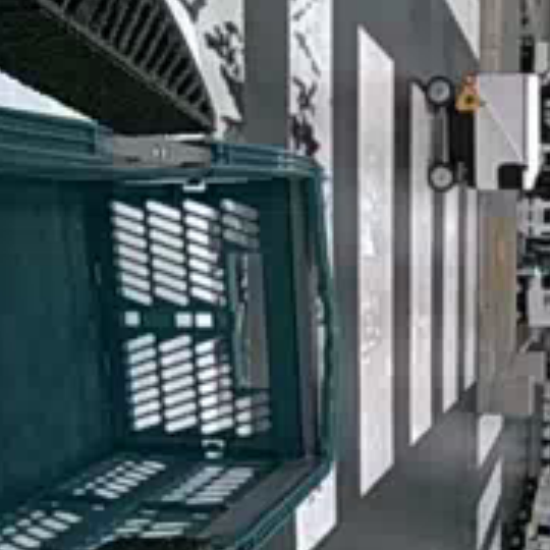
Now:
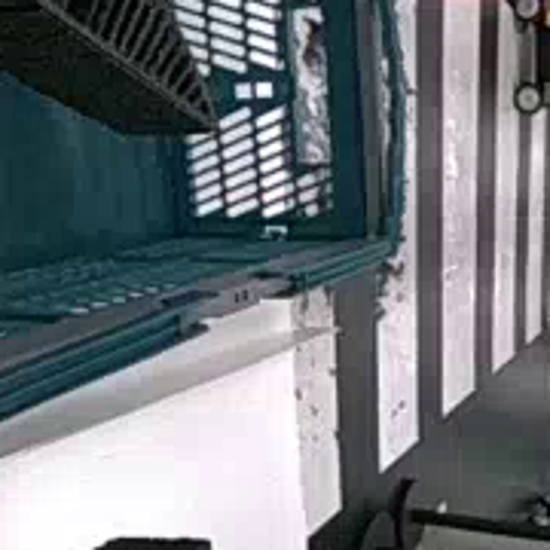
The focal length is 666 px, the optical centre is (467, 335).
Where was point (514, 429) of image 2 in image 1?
[433, 499]
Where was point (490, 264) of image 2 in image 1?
[407, 336]
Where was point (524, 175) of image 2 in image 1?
[438, 248]
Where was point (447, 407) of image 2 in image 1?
[366, 486]
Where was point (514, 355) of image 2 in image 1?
[432, 426]
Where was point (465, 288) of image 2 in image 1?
[383, 362]
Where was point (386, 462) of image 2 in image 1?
out of view
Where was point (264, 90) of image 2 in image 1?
[204, 320]
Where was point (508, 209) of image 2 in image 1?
[424, 282]
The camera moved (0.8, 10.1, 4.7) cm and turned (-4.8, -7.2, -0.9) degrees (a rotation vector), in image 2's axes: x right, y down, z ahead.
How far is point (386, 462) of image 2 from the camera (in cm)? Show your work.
Same point in image 1: out of view, so can't triangulate
Depth by eye: about 270.0 cm
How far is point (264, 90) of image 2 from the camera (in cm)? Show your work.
Same point in image 1: (204, 320)
Lens distortion: small
With the camera's turn undone = (204, 320) rotated by (4.8, 7.2, 0.9) degrees = (296, 262)
Parallax in y = 262 - 90 = 172 px
Pixels from centre = 262 - 335 = -73 px
Depth = (focal length * move down - pixels from centre * move ahead) / parallax = (666 * 10.1 - (-73) * 4.7) / 172 = (6726.6 - (-343.1)) / 172 = 7069.7 / 172 = 41.1 cm
